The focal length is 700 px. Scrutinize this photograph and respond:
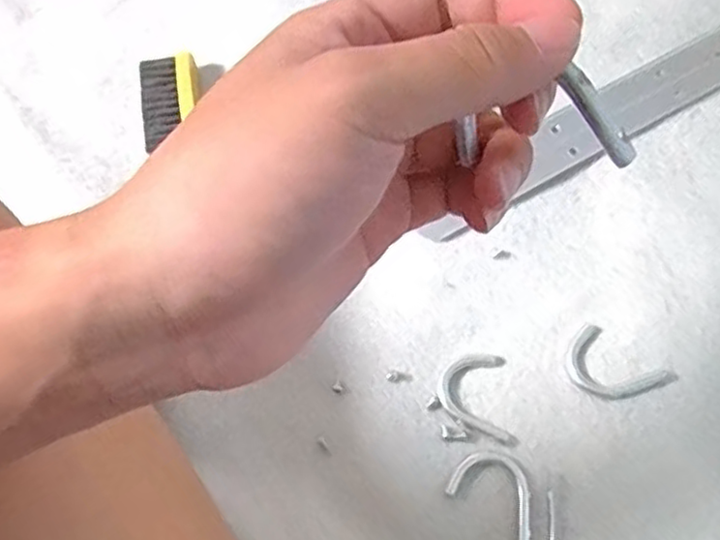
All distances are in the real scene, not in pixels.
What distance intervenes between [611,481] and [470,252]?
13.3 centimetres

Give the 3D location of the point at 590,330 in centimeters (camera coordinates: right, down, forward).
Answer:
(11.8, 3.1, 36.0)

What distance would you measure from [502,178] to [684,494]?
223mm

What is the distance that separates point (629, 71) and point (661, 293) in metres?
0.143

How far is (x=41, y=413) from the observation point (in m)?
0.166

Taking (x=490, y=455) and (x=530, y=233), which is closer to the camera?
(x=490, y=455)

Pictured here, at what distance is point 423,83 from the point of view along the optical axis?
0.149 m

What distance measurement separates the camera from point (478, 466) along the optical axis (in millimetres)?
337

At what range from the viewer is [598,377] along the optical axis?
0.350 m

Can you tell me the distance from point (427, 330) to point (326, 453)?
3.16 inches

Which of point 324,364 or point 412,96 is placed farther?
point 324,364

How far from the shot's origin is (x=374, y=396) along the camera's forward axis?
0.351 m

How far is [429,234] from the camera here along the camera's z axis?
1.249 ft

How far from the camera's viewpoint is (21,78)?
0.421m

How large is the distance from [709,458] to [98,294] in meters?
0.296

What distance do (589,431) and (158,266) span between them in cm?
25.9

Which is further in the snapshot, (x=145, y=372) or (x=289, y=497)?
(x=289, y=497)

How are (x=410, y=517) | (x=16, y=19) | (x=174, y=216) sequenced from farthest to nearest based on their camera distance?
(x=16, y=19) > (x=410, y=517) > (x=174, y=216)

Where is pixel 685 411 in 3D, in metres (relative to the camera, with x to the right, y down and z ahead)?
(0.157, 0.068, 0.340)

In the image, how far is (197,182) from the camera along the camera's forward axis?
14.4 cm

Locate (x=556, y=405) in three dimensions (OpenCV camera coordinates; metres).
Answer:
(0.097, 0.067, 0.347)

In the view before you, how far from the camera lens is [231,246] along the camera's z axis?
0.481ft

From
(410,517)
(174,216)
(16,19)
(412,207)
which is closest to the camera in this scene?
(174,216)
